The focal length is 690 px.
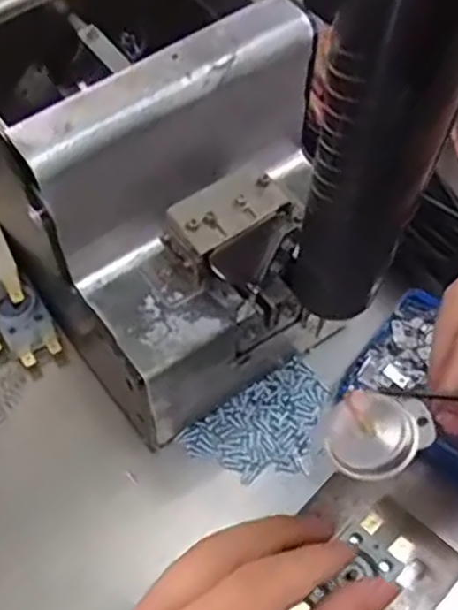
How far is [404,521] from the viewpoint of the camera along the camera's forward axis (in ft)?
0.950

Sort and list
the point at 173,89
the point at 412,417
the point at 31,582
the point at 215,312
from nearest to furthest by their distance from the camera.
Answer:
the point at 412,417 < the point at 173,89 < the point at 215,312 < the point at 31,582

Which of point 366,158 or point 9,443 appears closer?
point 366,158

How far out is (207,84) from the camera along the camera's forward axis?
0.855ft

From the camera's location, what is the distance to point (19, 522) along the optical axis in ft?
1.105

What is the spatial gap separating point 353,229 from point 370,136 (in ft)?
0.131

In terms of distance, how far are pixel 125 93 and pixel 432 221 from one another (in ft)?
0.570

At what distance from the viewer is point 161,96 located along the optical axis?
254mm

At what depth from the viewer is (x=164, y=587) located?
23.0 centimetres

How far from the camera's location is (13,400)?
0.354 metres

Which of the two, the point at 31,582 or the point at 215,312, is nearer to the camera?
the point at 215,312

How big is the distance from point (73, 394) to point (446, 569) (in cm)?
20.0

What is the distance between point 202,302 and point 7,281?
0.120m

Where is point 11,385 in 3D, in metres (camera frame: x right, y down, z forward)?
(-0.114, 0.042, 0.355)

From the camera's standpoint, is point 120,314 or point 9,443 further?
point 9,443

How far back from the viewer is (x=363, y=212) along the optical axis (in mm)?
232

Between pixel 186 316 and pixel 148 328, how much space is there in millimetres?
16

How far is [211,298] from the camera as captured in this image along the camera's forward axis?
0.284 metres

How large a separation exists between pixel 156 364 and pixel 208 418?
0.081 meters

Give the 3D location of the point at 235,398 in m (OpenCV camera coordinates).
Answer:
(0.003, 0.047, 0.343)

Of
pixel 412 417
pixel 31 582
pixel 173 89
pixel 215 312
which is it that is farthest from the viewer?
pixel 31 582

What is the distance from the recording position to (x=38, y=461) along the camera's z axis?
352 millimetres

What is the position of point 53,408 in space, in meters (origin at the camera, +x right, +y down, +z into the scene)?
(-0.094, 0.056, 0.360)
